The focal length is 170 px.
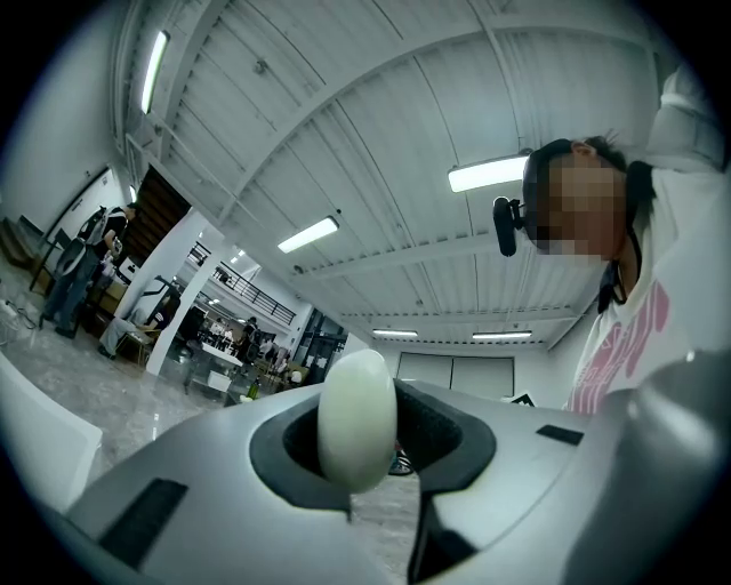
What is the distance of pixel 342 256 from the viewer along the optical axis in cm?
282.3

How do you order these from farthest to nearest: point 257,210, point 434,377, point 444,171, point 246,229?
1. point 434,377
2. point 246,229
3. point 257,210
4. point 444,171

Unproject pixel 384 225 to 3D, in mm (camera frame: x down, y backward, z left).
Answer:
(-864, -2073, -211)

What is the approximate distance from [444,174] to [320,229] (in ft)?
4.796

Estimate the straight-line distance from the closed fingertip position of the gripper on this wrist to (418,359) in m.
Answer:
5.775

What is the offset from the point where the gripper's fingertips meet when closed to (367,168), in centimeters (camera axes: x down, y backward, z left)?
(-131.9, -139.7, 1.1)

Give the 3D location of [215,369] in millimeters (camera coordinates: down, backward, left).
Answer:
(1301, -2257, 2622)

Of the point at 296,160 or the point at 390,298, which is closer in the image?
the point at 296,160

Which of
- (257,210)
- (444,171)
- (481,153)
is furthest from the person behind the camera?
(257,210)

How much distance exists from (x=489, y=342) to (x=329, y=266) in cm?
454.8

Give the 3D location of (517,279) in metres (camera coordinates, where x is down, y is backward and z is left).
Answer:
(-0.219, -2.048, -2.198)

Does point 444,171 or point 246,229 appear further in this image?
point 246,229

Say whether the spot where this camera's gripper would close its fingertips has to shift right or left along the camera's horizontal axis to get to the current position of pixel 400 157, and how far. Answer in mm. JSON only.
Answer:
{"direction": "right", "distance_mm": 295}

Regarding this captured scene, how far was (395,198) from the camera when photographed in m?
1.720

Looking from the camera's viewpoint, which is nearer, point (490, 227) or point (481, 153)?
point (481, 153)

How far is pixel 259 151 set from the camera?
1341mm

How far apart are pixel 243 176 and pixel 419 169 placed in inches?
81.14

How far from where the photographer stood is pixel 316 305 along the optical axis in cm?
433.6

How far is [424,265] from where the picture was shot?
2.457 m

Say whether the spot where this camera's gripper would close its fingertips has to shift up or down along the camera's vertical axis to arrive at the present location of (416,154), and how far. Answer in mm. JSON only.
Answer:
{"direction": "up", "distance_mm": 1314}

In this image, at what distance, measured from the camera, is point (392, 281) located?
118.69 inches

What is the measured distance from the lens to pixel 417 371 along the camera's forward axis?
504.1cm

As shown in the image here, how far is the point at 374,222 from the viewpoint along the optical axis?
6.784 feet

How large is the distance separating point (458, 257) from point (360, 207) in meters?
1.428

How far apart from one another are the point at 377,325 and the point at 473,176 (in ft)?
13.979

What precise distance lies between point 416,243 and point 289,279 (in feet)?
9.526

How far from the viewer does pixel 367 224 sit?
2125mm
